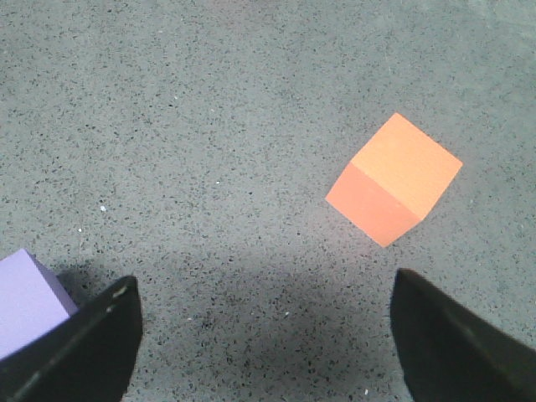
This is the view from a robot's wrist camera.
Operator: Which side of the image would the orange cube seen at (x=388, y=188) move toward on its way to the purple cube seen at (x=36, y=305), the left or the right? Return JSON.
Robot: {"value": "left"}
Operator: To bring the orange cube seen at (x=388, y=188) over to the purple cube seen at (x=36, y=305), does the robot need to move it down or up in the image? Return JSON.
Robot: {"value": "down"}
